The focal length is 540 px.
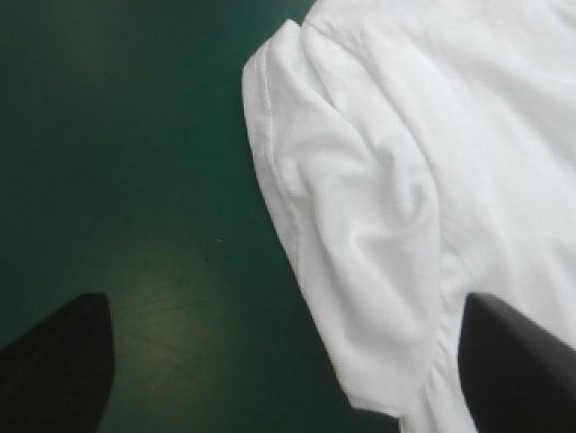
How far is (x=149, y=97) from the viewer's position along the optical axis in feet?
0.954

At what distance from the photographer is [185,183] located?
0.286 meters

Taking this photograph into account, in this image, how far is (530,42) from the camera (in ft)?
0.809

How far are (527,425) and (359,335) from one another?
147mm

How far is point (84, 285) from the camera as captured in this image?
294 millimetres

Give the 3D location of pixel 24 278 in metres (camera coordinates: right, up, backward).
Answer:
(-0.144, -0.034, -0.300)

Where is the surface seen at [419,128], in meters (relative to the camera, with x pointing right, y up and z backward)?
(0.058, 0.038, -0.235)

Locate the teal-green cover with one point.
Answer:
[60, 84]

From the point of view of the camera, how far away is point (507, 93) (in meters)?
0.246

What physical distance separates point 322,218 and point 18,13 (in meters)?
0.215

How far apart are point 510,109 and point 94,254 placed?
0.727ft

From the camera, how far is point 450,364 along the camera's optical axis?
0.781ft

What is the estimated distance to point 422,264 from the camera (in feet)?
0.752

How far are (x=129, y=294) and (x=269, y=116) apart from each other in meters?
0.121

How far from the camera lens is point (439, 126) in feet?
0.782
